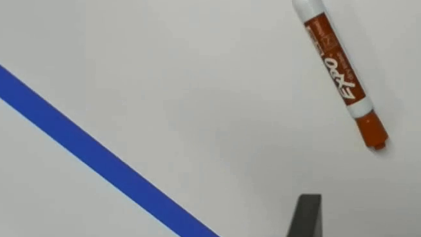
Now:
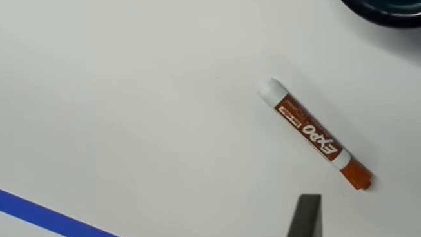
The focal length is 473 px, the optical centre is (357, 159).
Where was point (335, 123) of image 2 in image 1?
[363, 61]
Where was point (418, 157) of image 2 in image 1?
out of view
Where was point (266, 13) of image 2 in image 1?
out of view
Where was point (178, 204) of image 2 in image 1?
[154, 109]
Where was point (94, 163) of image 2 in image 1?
[68, 31]
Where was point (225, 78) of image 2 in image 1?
out of view
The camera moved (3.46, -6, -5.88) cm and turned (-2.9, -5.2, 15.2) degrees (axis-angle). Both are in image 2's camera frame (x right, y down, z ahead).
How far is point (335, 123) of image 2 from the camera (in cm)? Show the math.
Same point in image 1: (363, 61)
Lens distortion: small
With the camera's turn undone = (363, 61) rotated by (2.9, 5.2, -15.2) degrees = (376, 32)
Shift in y = 32 - 123 = -91 px
Pixels from centre = 32 - 159 = -127 px
Depth = (focal length * move down - pixels from centre * move ahead) / shift = (473 * (-6) - (-127) * (-5.88)) / (-91) = (-2838 - 746.76) / (-91) = -3584.76 / (-91) = 39.4 cm
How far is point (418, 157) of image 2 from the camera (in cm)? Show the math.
Same point in image 1: out of view, so can't triangulate
Depth by eye ~ 40.1 cm
